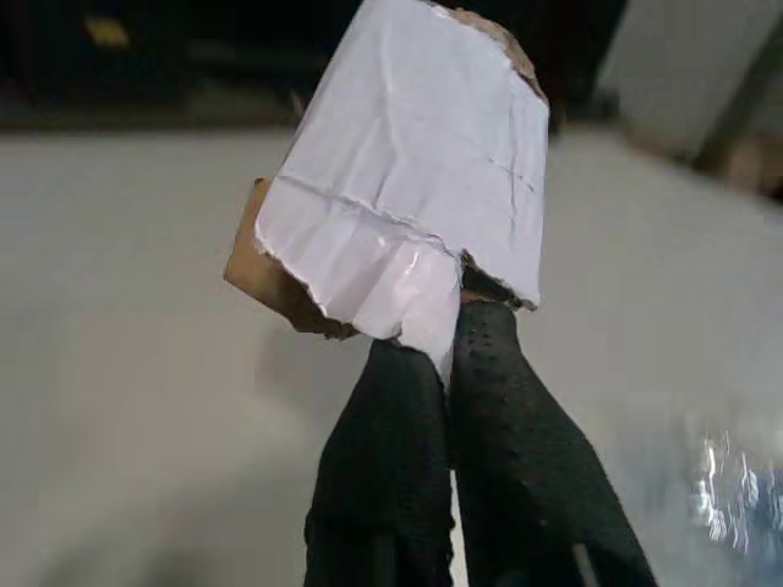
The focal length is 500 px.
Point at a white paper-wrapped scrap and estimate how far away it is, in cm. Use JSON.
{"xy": [411, 170], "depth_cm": 10.3}
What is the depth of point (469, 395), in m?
0.071
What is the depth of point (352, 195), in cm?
9.6
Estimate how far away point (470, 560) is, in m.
0.068
